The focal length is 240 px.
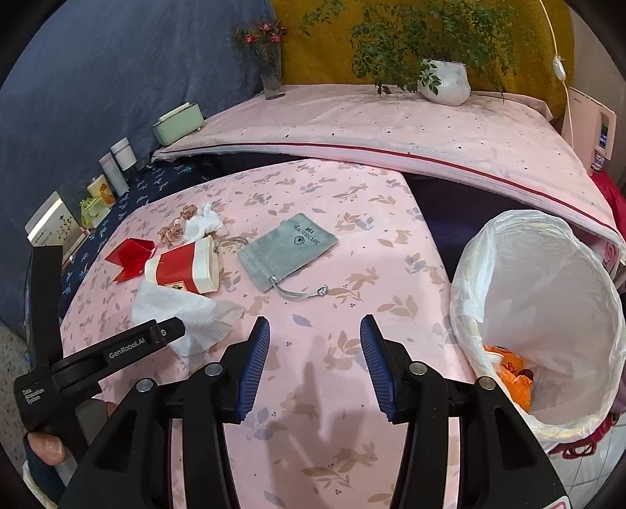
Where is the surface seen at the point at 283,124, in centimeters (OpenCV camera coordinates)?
(-7.3, -33.3, 51.2)

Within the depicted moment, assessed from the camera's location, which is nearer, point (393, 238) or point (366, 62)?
point (393, 238)

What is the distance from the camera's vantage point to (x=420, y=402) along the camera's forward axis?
6.0cm

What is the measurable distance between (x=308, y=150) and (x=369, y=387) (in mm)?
392

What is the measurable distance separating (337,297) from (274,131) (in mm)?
399

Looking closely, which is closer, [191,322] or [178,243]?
[191,322]

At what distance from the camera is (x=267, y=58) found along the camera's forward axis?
77.9cm

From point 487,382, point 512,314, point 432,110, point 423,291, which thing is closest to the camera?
point 487,382

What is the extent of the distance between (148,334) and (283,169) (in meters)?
0.359

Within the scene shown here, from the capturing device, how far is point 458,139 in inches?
13.01

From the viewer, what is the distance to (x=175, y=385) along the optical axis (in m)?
0.071

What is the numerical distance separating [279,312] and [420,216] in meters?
0.200

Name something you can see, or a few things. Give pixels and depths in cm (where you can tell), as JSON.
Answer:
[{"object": "flower vase", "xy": [270, 74], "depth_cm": 84.2}, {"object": "tissue", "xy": [184, 313]}, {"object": "white liner", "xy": [548, 305]}, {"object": "potted plant", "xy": [446, 78], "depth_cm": 43.2}, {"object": "grey drawstring pouch", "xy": [290, 247], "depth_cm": 26.6}]

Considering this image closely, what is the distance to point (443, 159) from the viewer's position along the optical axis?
0.295m

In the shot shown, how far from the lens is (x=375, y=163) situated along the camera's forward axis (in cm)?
35.6

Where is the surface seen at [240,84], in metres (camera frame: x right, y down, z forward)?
(-0.368, -0.889, 0.925)

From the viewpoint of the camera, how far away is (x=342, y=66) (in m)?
0.799

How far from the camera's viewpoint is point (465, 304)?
6.36 inches
